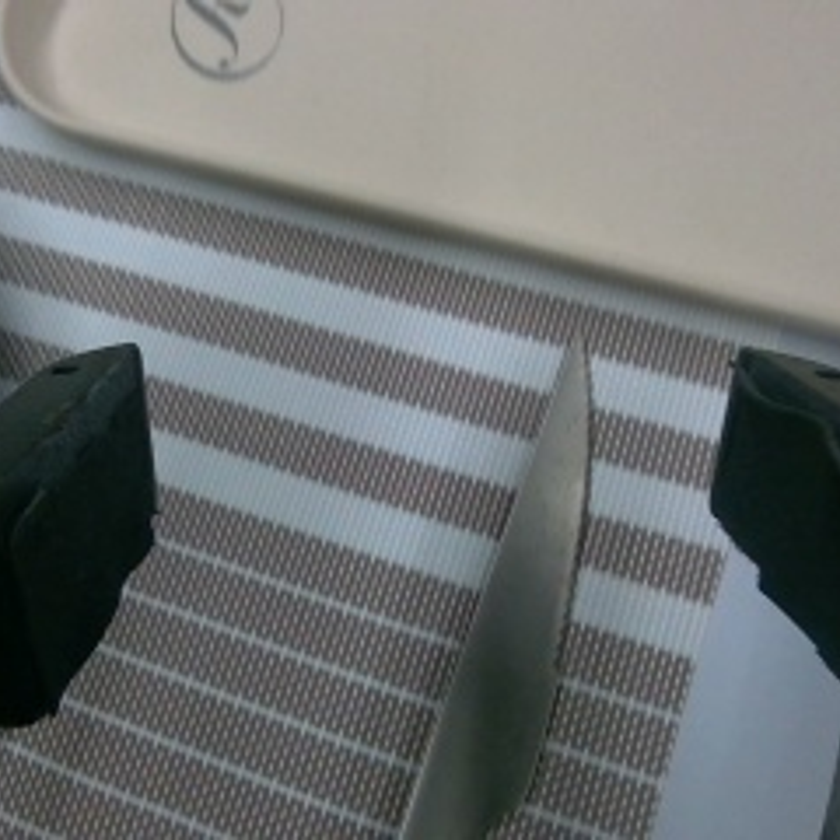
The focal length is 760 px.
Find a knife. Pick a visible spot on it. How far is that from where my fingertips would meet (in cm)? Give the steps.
Where the fingertips would meet: at (449, 433), depth ≈ 11.2 cm
Knife: at (488, 743), depth ≈ 15.2 cm
Forward = object depth - fingertip depth = 15.2 - 11.2 = 4.0 cm
Right of the fingertips ≈ 1.2 cm
Down from the fingertips ≈ 6.3 cm
Total distance = √(forward² + right² + down²) = √(4.0² + 1.2² + 6.3²) = 7.6 cm
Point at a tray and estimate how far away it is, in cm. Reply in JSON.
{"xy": [831, 166], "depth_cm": 17.4}
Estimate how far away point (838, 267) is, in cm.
16.9
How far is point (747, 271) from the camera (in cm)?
17.1
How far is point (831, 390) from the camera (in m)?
0.089
